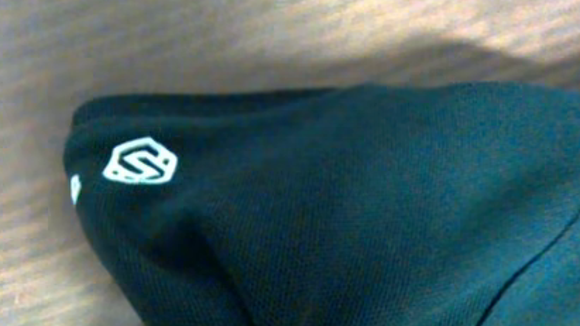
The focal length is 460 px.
If the robot picked up the white hexagon logo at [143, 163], it would carry it to the garment at [445, 242] by moving it to the right in the frame.
For the garment at [445, 242] versus the white hexagon logo in the camera frame, the vertical direction is down.
